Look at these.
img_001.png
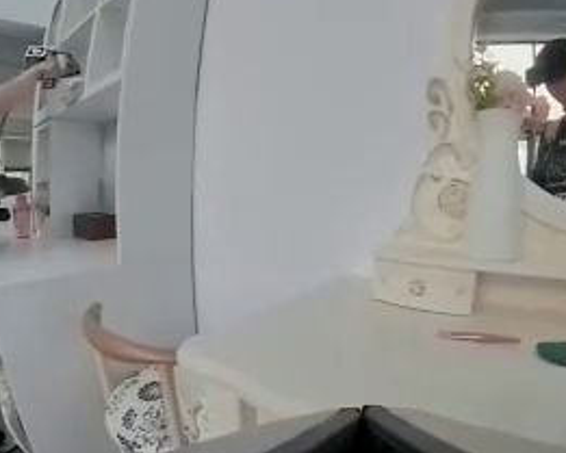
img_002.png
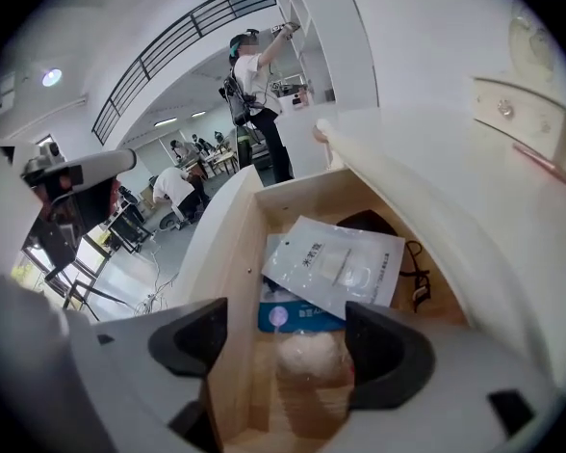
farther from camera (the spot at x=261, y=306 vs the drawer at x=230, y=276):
spot at x=261, y=306
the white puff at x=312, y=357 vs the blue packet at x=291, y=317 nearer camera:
white puff
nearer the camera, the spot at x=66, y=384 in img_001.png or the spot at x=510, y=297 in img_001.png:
spot at x=510, y=297 in img_001.png
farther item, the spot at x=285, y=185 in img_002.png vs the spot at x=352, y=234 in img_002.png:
spot at x=285, y=185 in img_002.png
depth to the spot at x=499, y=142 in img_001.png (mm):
424
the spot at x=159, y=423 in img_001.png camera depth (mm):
670
